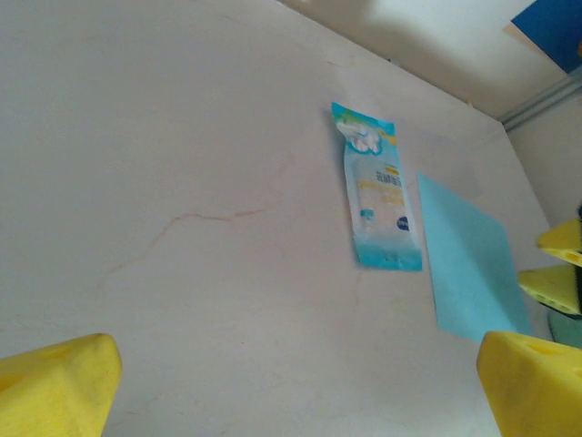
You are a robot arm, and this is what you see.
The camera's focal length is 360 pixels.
Of the surface at (548, 317) and the surface at (32, 222), the one farther from the camera is the surface at (548, 317).
Compared with the surface at (170, 408), the surface at (235, 322) is farther from the lens by 40 mm.
Looking at the surface at (459, 127) and the surface at (136, 412), the camera sits closer to the surface at (136, 412).
The surface at (459, 127) lies at a distance from the surface at (32, 222) of about 606 mm.
From where the picture was taken, the surface at (91, 275) is about 190 mm away.
The direct distance between the surface at (91, 275) and the surface at (136, 412) works out to 74 mm.
The straight-line distance between the surface at (235, 322) and the surface at (170, 408) is 59 mm.
